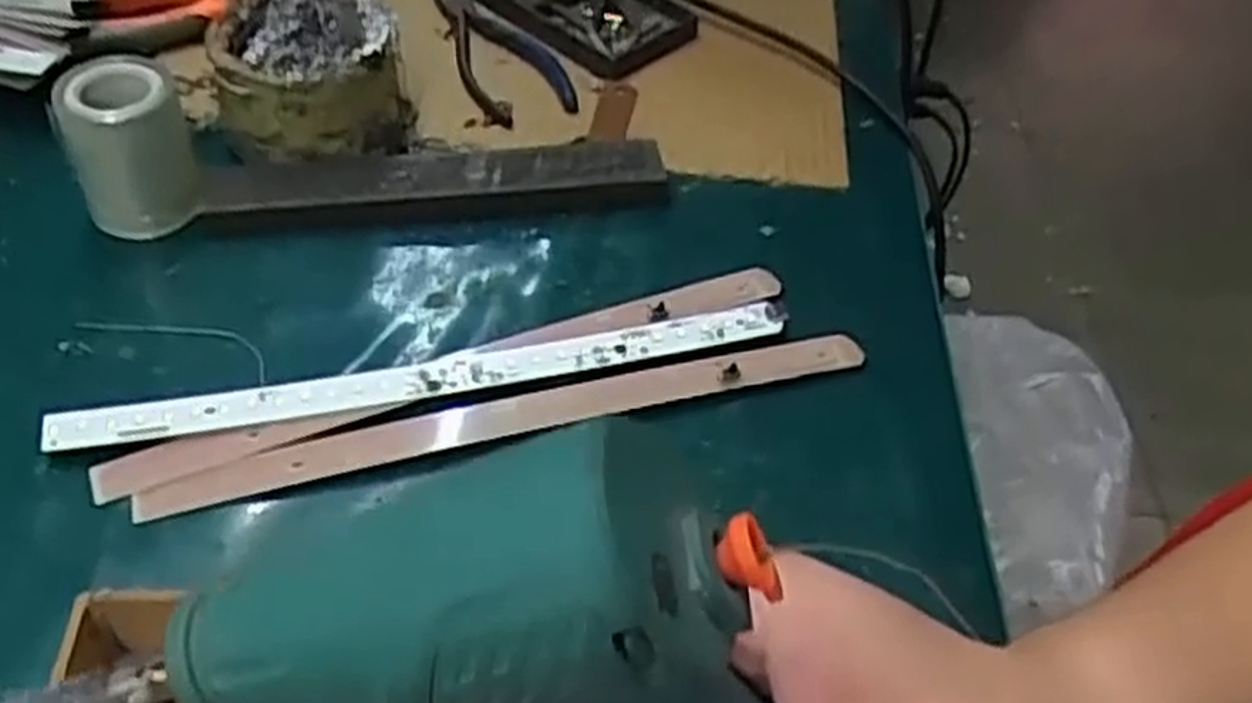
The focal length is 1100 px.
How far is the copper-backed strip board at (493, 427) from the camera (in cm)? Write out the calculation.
Edge pixels: (129, 505), (857, 345)
Actual size ~ 28.2 cm
Size in the image = sqrt((857 - 129)**2 + (505 - 345)**2) = 745 px
Depth = focal length * actual size / size in the image = 1100 * 28.2 / 745 = 41.6 cm
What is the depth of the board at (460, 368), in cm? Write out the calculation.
Edge pixels: (39, 438), (787, 321)
Actual size ~ 29.1 cm
Size in the image = sqrt((787 - 39)**2 + (438 - 321)**2) = 757 px
Depth = focal length * actual size / size in the image = 1100 * 29.1 / 757 = 42.3 cm
